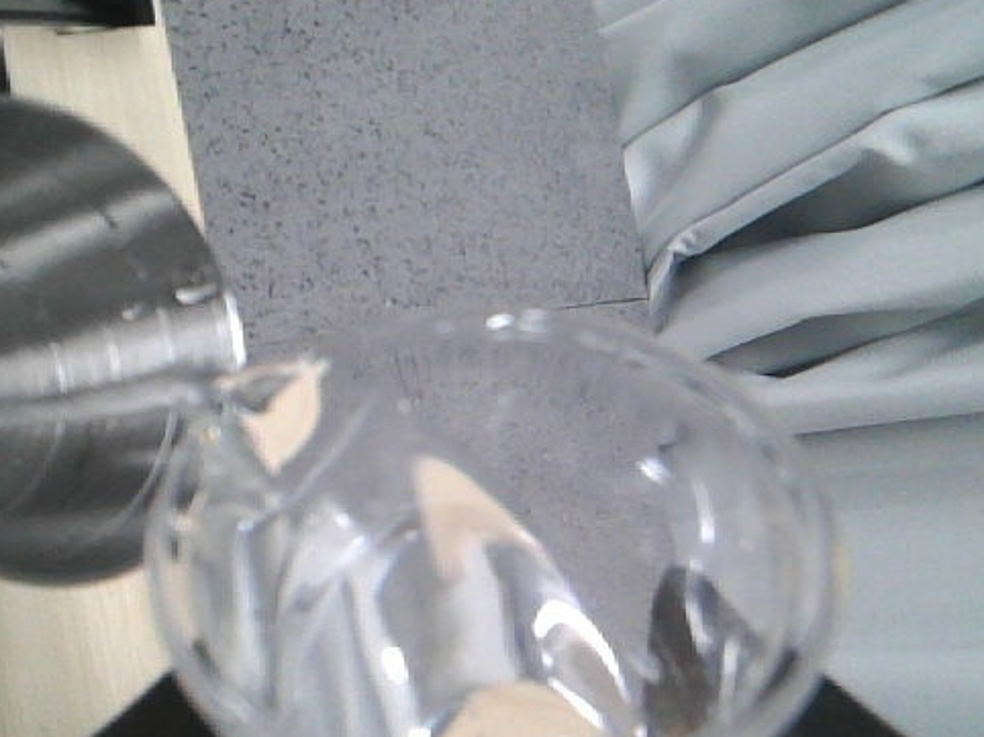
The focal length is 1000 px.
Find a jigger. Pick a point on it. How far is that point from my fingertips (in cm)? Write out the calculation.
Where the fingertips would meet: at (495, 645), depth ≈ 11.7 cm
Jigger: at (17, 268), depth ≈ 10.3 cm
Ahead = object depth - fingertip depth = 10.3 - 11.7 = -1.4 cm
Right of the fingertips ≈ -4.9 cm
Down from the fingertips ≈ -4.3 cm
Straight-line distance = sqrt(ahead^2 + right^2 + down^2) = sqrt((-1.4)^2 + (-4.9)^2 + (-4.3)^2) = 6.7 cm
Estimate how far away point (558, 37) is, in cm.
50.1
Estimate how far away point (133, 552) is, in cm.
10.1
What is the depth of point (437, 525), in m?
0.114
